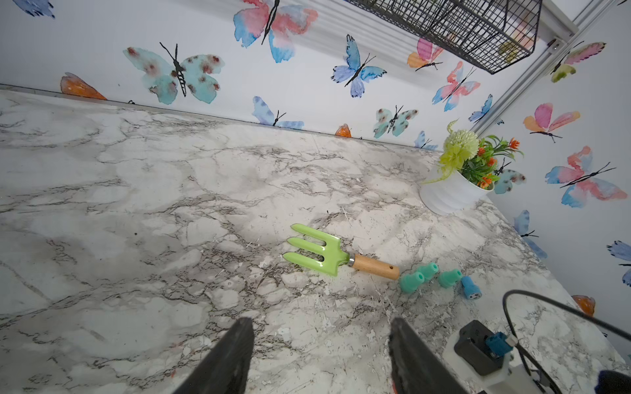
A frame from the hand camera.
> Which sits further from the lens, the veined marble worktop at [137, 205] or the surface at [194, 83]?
The surface at [194, 83].
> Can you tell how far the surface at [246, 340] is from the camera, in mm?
~88 millimetres.
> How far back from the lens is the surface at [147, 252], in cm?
~27.2 centimetres.
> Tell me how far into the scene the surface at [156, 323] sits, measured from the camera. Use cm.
~23.7 centimetres.
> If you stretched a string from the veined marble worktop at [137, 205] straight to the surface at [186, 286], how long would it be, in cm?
~13.0 centimetres.
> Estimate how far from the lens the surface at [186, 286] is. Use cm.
~26.6 centimetres.
